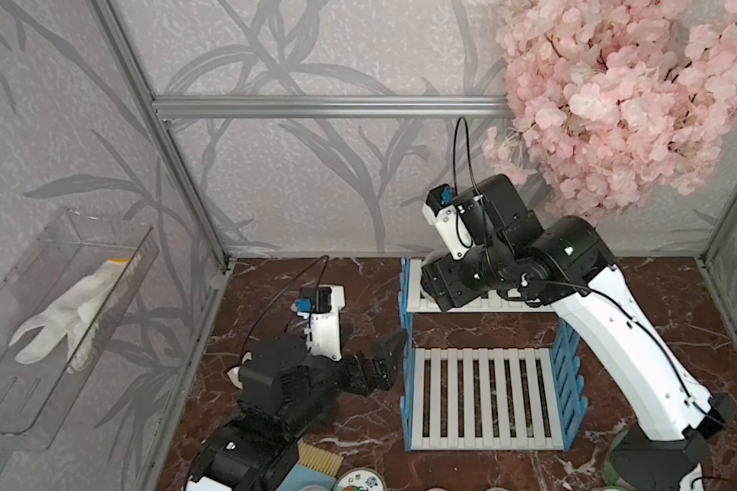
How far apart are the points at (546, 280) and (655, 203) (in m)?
0.802
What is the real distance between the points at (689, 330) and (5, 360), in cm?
116.9
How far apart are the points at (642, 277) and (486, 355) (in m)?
0.442
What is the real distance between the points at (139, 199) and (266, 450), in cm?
68.3
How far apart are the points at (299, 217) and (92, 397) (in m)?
0.551
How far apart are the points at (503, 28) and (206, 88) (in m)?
0.563
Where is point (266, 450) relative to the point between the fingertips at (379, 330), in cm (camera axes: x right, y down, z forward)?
-8.9, 11.0, -20.1
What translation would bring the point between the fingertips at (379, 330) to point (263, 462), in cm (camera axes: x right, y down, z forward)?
-8.9, 11.8, -21.1
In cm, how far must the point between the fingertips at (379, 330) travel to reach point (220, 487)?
29.3
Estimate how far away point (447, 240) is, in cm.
64.7
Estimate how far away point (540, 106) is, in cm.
71.7
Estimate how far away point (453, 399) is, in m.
0.973
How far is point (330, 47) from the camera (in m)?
0.902
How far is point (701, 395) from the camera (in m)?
0.514
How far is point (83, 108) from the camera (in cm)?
81.2
